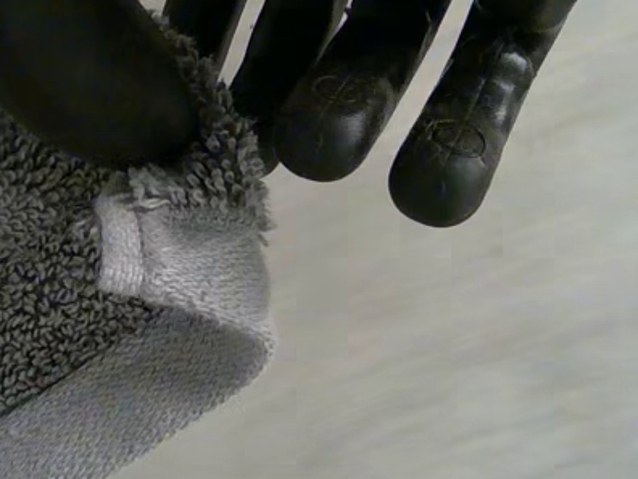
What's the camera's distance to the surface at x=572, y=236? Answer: The camera is 558 millimetres from the surface at x=572, y=236.
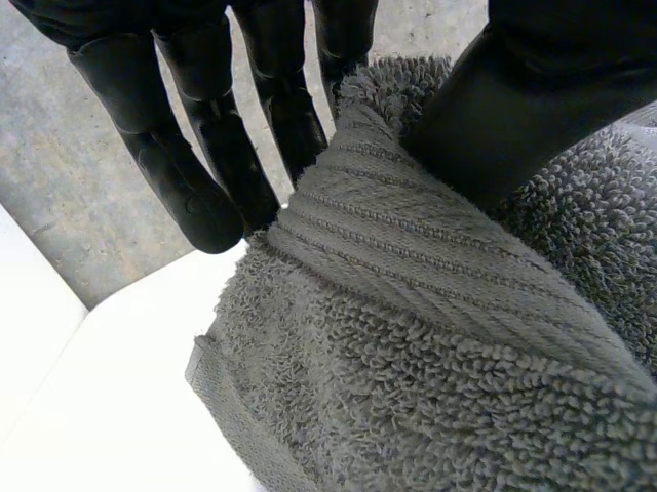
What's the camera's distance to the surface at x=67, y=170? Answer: The camera is 582 millimetres from the surface at x=67, y=170.
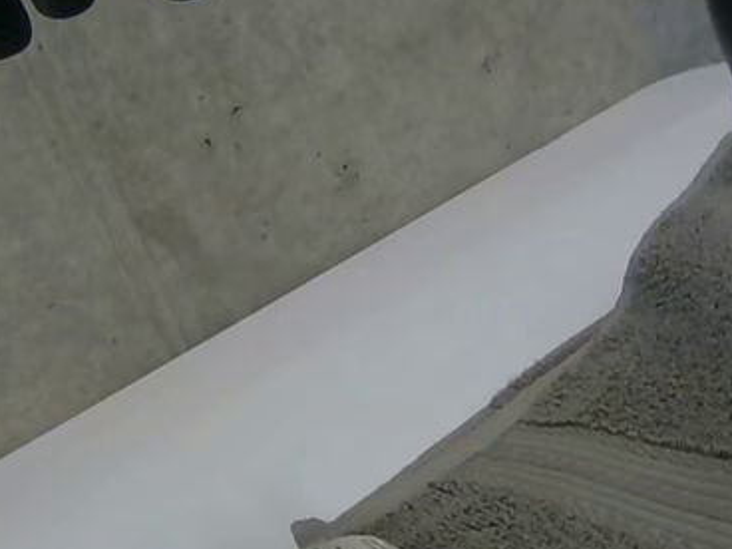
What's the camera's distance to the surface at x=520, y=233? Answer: The camera is 579 millimetres from the surface at x=520, y=233.
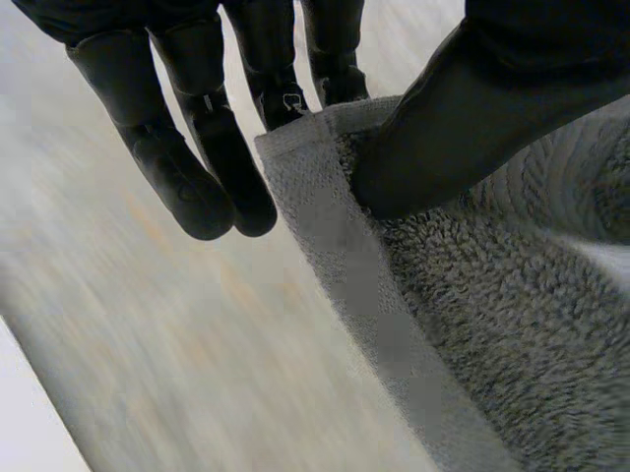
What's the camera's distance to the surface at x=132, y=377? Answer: The camera is 497 millimetres from the surface at x=132, y=377.
